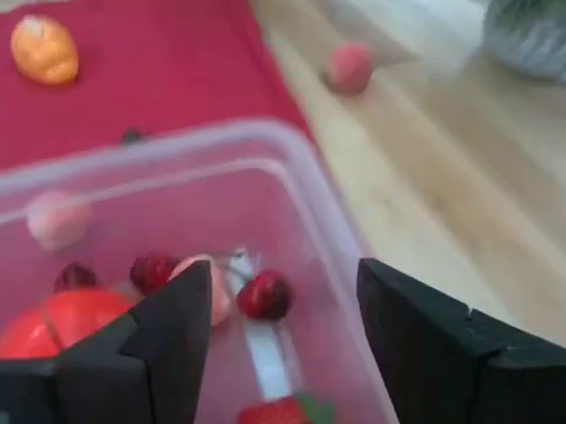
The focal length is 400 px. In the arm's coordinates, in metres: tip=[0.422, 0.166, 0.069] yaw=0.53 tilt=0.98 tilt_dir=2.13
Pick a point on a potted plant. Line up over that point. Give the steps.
Potted plant: at (562, 24)
Where the gripper would land: (278, 354)
Error right in the image: about 0.168 m
Error up in the image: about 0.167 m
Image right, in the arm's axes = (cos(yaw), sin(yaw)) = (cos(0.53), sin(0.53)) = (0.863, 0.506)
Image up, in the arm's axes = (-sin(yaw), cos(yaw)) = (-0.506, 0.863)
Move = error right * image right + error up * image up = 0.168 * (0.863, 0.506) + 0.167 * (-0.506, 0.863) = (0.060, 0.229) m
Target = tip + move = (0.422, 0.166) + (0.060, 0.229) = (0.482, 0.395) m
Length of the move = sqrt(0.060^2 + 0.229^2) = 0.237 m
Lined up before moving (within 0.02 m)? 0.237 >= 0.02, so no
